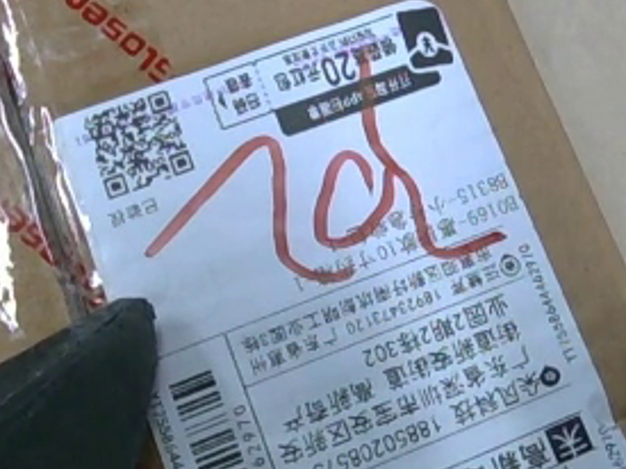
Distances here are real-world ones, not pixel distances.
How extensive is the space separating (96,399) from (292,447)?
0.143 ft

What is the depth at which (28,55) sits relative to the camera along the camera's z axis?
165 millimetres

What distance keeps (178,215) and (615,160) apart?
24.1 centimetres

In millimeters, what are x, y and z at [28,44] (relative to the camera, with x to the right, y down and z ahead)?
(-51, -34, 166)

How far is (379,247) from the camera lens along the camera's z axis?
165 mm

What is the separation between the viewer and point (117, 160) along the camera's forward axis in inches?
6.44

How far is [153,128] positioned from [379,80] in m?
0.043

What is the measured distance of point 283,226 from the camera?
16.4cm

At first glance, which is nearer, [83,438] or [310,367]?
[83,438]

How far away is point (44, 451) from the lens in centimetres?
10.7

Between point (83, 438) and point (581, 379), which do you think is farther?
point (581, 379)

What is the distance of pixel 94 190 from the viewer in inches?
6.38

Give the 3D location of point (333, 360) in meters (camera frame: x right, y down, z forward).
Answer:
(0.004, 0.022, 0.161)

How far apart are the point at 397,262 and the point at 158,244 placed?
0.141 feet

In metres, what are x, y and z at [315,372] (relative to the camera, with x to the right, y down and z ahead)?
(0.001, 0.024, 0.160)

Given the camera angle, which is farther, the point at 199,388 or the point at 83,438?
the point at 199,388

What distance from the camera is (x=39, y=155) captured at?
161 mm

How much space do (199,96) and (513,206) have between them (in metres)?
0.062

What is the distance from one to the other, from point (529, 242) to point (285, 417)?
0.054 metres

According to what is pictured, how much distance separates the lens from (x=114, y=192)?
0.533 feet

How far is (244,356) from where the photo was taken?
16.0cm
